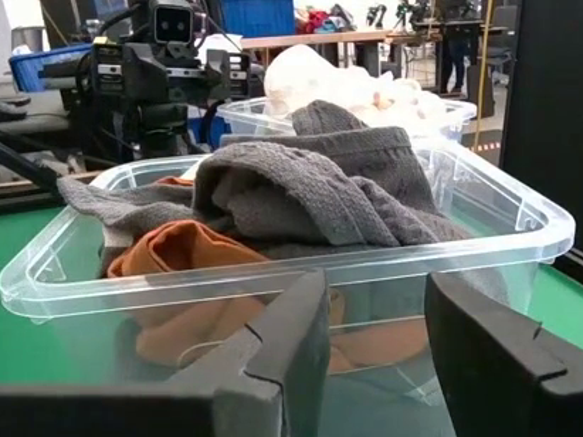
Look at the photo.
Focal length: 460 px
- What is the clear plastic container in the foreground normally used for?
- It is normally used for storing or carrying items.
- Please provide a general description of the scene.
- A clear plastic container filled with fabric items stands on a green surface, with the dark jaws of a gripper in the foreground. Behind it are another clear container holding pale items and some black robotic equipment. The background appears to be a busy workspace with tables and blue containers.
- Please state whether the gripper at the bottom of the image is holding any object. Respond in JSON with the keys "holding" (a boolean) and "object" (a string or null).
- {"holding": false, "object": null}
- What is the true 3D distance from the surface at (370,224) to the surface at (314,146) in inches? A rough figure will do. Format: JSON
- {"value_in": 5}
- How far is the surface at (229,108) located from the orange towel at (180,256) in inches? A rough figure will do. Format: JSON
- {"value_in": 15}
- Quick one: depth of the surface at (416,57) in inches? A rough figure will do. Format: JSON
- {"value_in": 210}
